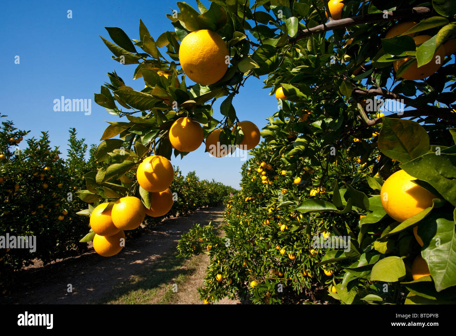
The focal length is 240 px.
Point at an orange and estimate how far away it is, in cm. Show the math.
Pixel: (404, 197)
Edge pixels: (381, 187), (430, 206)
Span in pixels = √((430 − 381)² + (206 − 187)²) = 53 px
Physical span ≈ 7.2 cm
Depth = focal length × physical span ÷ span in pixels = 240 × 7.2 ÷ 53 = 32.6 cm
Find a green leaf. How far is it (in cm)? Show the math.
Pixel: (402, 139)
Edge pixels: (380, 133), (428, 147)
Span in pixels = √((428 − 380)² + (147 − 133)²) = 50 px
Physical span ≈ 7.1 cm
Depth = focal length × physical span ÷ span in pixels = 240 × 7.1 ÷ 50 = 34.1 cm
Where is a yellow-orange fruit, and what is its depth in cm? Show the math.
Pixel: (203, 56)
Edge pixels: (195, 30), (213, 83)
Span in pixels = √((213 − 195)² + (83 − 30)²) = 56 px
Physical span ≈ 8.3 cm
Depth = focal length × physical span ÷ span in pixels = 240 × 8.3 ÷ 56 = 35.6 cm
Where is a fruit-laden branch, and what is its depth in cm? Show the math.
Pixel: (361, 20)
Edge pixels: (288, 39), (429, 8)
Span in pixels = √((429 − 288)² + (39 − 8)²) = 144 px
Physical span ≈ 25.9 cm
Depth = focal length × physical span ÷ span in pixels = 240 × 25.9 ÷ 144 = 43.2 cm
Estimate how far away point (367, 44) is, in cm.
56.2
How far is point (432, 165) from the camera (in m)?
0.301
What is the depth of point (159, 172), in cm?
41.7
